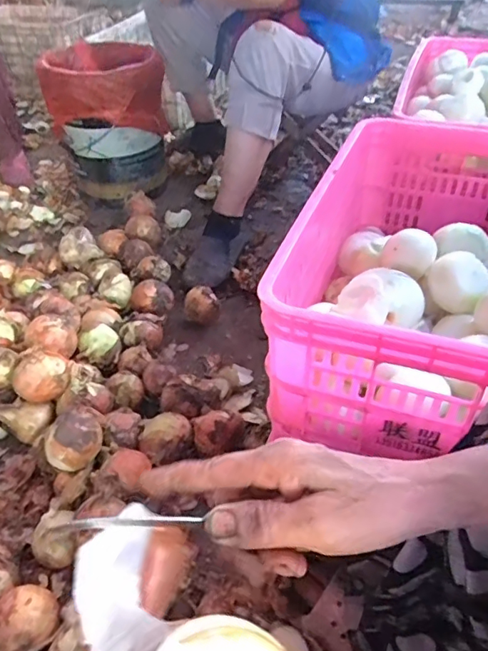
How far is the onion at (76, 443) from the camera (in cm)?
76.3
